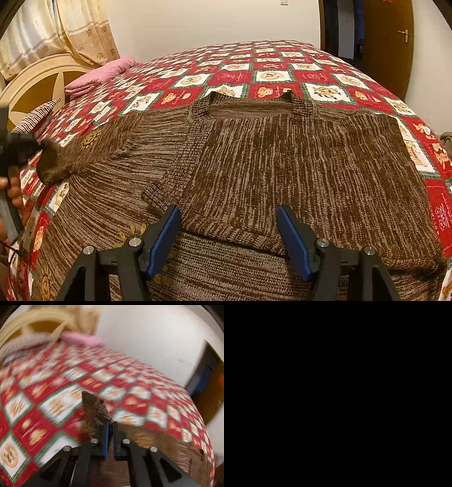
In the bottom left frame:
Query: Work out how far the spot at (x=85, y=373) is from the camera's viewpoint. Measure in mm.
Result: 359
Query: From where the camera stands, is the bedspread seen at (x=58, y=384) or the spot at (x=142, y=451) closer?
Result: spot at (x=142, y=451)
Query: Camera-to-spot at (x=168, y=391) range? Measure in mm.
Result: 528
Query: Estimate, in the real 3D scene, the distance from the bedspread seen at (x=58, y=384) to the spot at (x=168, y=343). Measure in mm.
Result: 2110
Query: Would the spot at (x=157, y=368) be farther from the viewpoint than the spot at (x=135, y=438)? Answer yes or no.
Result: yes
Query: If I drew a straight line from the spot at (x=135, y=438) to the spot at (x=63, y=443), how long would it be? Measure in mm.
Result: 150
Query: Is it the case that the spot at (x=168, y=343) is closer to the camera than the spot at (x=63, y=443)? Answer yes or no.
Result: no
